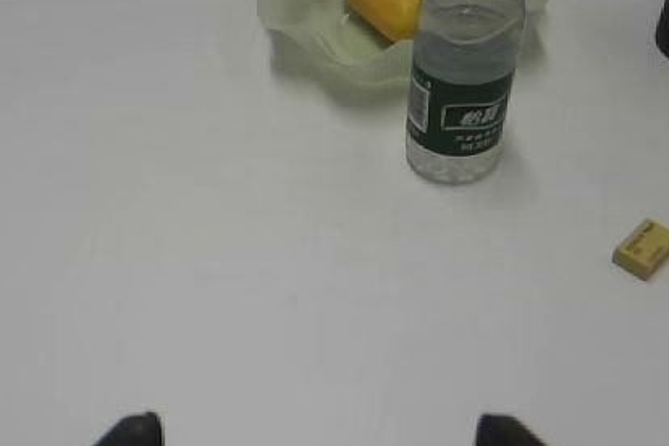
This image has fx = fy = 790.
Side to side, the width of the yellow eraser located at <650, 243> is about two centimetres.
End to end, the yellow eraser located at <650, 243> spans about three centimetres.
Measured point to point, the yellow eraser located at <650, 243> and the bottle located at <471, 12> are sixteen centimetres apart.
